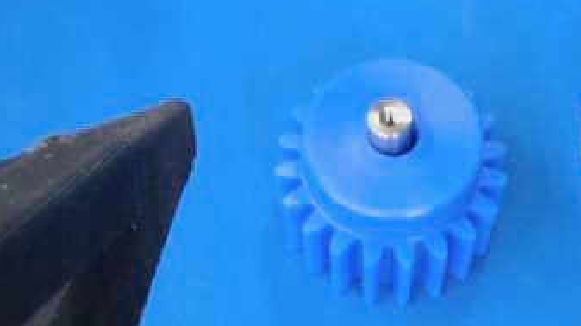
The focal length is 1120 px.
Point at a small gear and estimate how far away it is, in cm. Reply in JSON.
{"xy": [390, 173], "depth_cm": 29.2}
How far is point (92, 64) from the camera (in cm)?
35.7
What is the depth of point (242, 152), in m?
0.342
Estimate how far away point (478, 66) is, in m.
0.362
